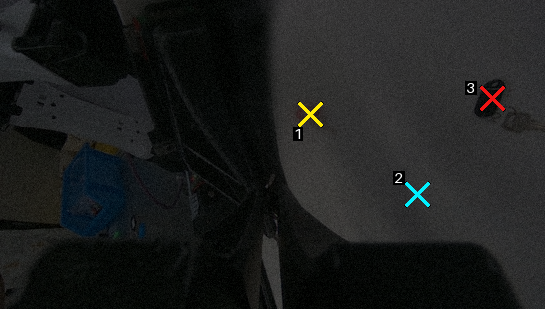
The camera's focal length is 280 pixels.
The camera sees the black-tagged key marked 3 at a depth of 32.5 cm.
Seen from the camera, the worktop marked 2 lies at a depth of 34.7 cm.
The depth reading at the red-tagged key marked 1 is 48.8 cm.
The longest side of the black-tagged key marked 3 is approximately 5.1 cm.
